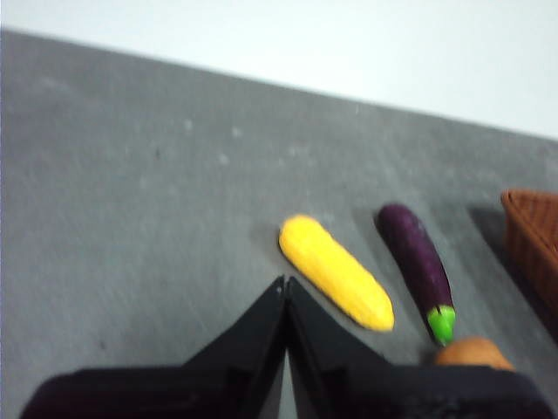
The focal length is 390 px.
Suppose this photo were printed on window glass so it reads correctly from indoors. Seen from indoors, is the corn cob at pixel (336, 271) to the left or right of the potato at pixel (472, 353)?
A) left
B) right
A)
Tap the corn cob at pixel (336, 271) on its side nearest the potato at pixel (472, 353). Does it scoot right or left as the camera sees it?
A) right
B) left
B)
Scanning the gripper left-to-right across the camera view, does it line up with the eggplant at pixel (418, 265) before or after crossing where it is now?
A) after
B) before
A)
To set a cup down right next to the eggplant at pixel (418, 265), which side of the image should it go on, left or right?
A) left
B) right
B)
